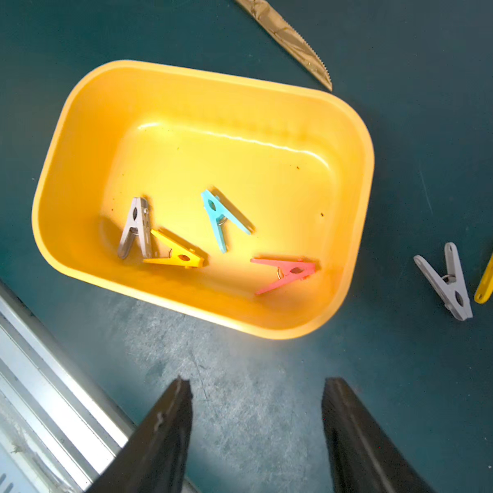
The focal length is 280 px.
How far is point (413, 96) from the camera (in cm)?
25.8
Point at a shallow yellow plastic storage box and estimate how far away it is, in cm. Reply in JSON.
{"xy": [190, 94], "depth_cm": 24.7}
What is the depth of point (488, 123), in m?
0.246
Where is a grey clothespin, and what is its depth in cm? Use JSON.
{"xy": [135, 228], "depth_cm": 26.5}
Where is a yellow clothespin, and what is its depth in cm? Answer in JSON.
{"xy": [175, 251], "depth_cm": 25.5}
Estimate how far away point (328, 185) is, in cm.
25.5
